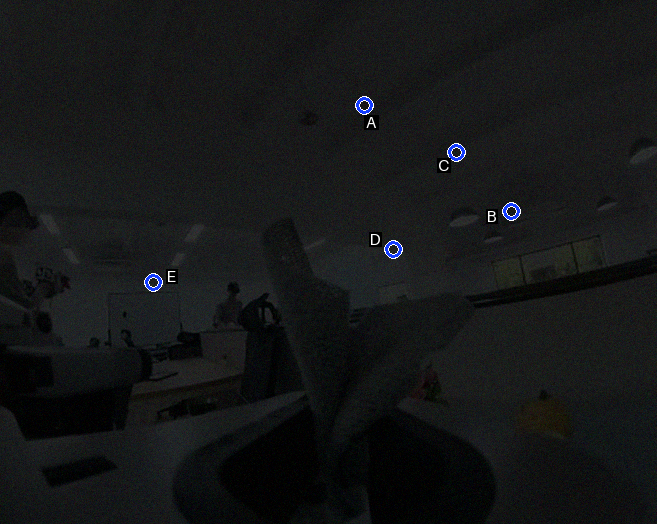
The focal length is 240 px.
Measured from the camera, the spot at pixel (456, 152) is 365 centimeters away.
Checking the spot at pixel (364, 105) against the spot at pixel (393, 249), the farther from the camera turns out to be the spot at pixel (393, 249).
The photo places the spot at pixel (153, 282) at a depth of 526 centimeters.
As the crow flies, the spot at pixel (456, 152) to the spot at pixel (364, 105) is 192 centimeters.
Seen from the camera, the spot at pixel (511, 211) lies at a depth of 466 centimeters.
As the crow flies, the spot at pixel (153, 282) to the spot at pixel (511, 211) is 873 centimeters.
